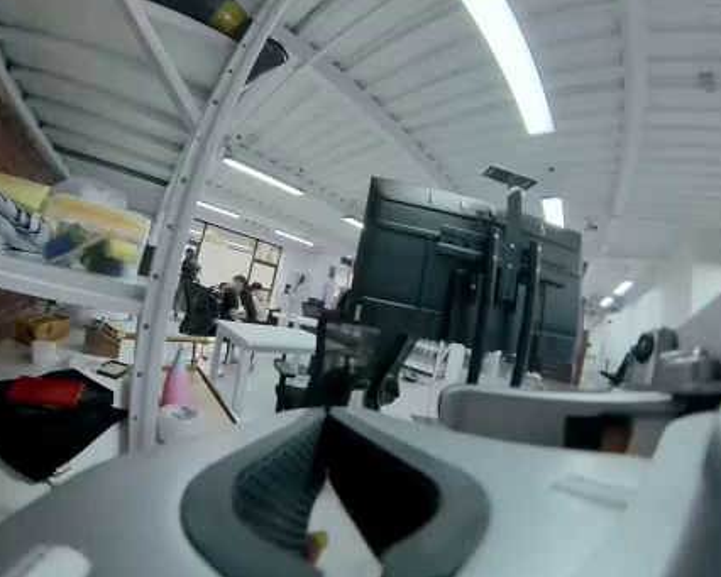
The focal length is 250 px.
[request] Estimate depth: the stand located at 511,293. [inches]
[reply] 41.8 in
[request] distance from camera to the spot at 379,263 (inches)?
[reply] 42.1 in
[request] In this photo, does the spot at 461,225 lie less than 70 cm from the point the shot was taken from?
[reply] no
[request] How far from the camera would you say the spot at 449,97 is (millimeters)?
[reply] 1815 mm
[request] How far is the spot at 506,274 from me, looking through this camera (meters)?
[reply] 1.070 m
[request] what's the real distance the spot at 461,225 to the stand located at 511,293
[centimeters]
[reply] 36.8 cm
